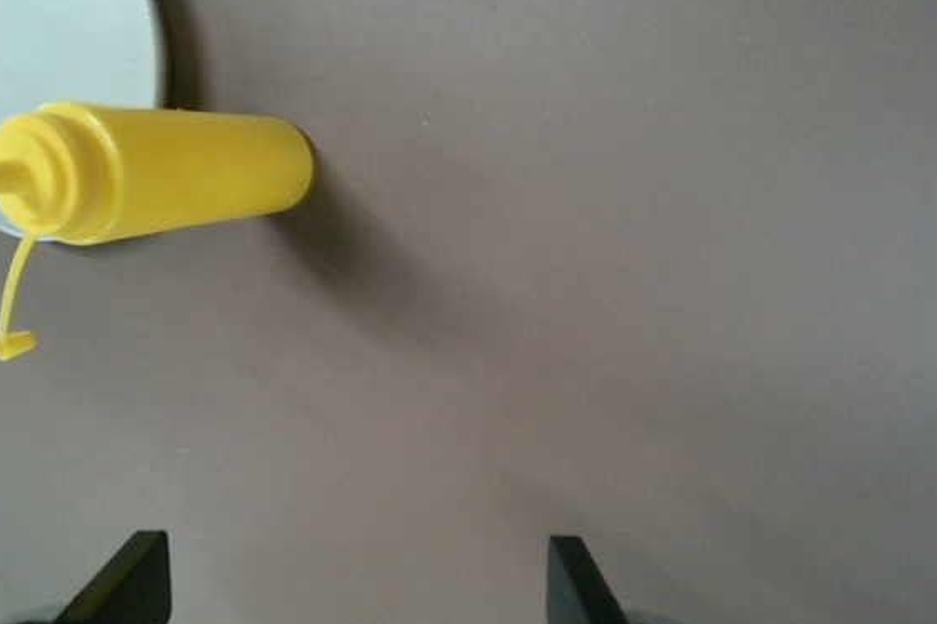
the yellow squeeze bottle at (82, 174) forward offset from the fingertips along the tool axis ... 4.9 centimetres
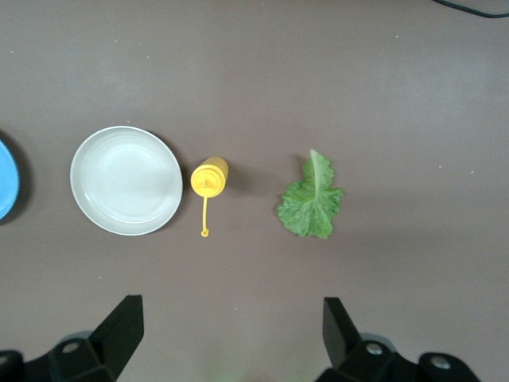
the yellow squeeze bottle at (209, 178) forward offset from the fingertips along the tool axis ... 26.5 centimetres
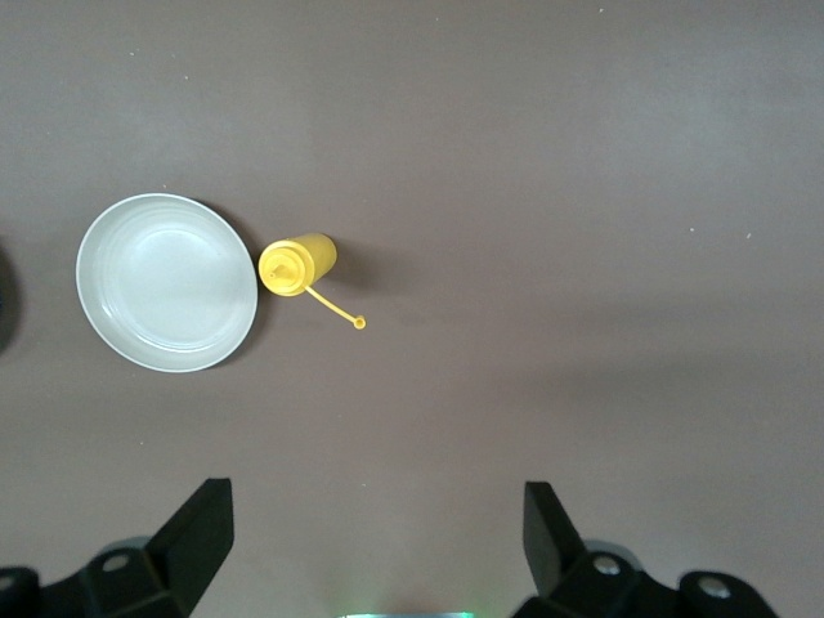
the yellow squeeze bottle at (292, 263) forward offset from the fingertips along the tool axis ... 25.8 centimetres
